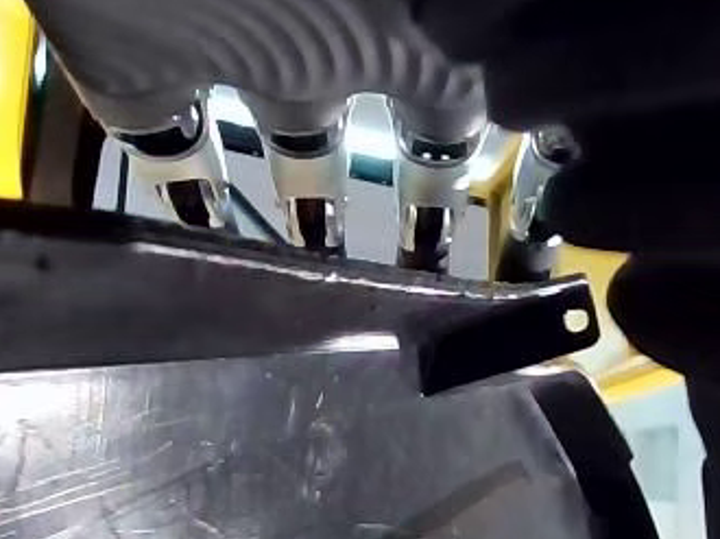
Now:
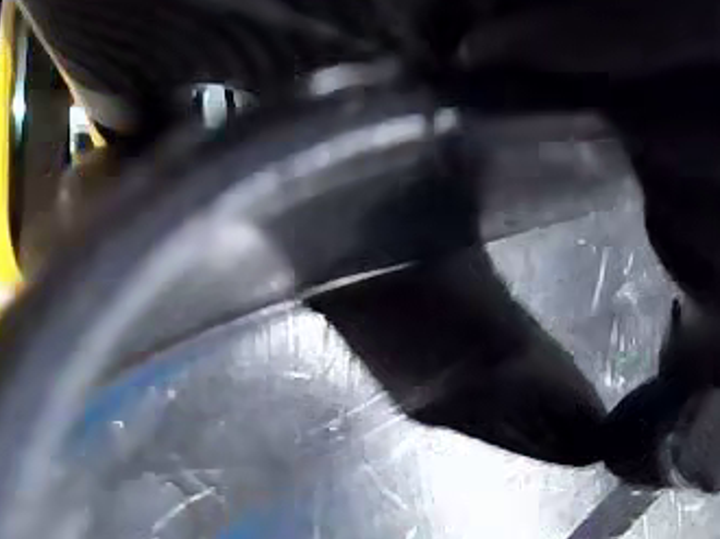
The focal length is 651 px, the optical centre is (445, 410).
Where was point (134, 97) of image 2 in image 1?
on the gripper
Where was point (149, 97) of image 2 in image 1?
on the gripper
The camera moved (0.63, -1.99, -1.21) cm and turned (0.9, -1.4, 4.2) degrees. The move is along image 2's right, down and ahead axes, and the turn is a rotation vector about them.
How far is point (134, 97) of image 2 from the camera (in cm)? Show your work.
In image 1: it moves with the camera, so can't triangulate
Depth by eye: about 8.4 cm
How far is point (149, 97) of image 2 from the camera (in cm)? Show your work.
In image 1: it moves with the camera, so can't triangulate
Depth by eye: about 8.4 cm
